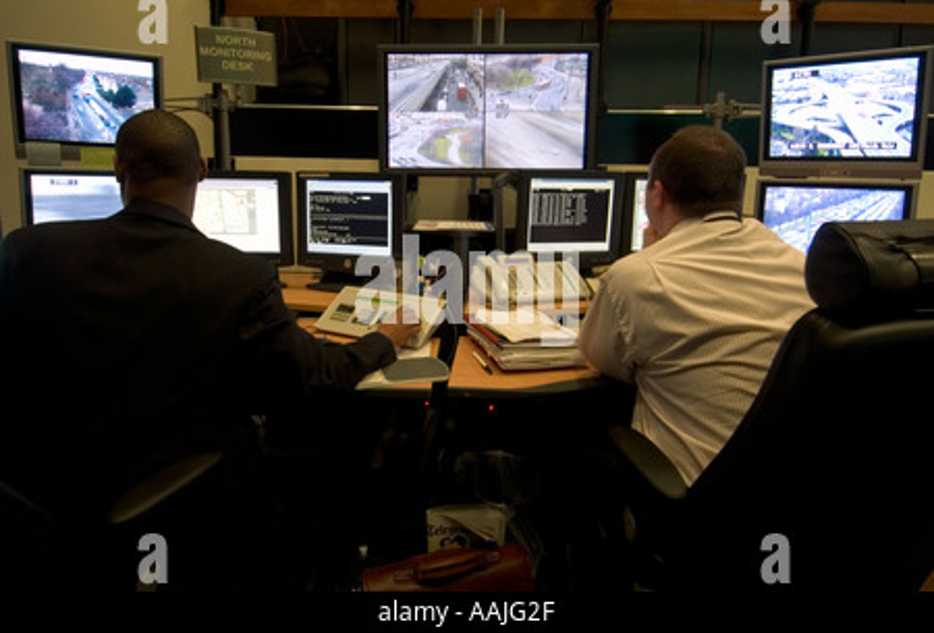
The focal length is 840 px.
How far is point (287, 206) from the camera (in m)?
3.033
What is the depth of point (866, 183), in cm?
268.8
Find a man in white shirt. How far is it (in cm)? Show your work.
Pixel: (696, 304)
Opposite edges: (683, 478), (712, 129)
Span in the image = sqrt((712 - 683)**2 + (478 - 129)**2) = 350 px
True span ~ 80.7 cm
Depth = focal length * true span / span in the image = 840 * 80.7 / 350 = 193.7 cm
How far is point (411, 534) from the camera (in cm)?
257.3
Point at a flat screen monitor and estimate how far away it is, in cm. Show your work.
Pixel: (486, 108)
Opposite edges: (380, 111), (594, 104)
Span in the image = sqrt((594 - 380)**2 + (111 - 104)**2) = 214 px
True span ~ 78.5 cm
Depth = focal length * true span / span in the image = 840 * 78.5 / 214 = 308.1 cm
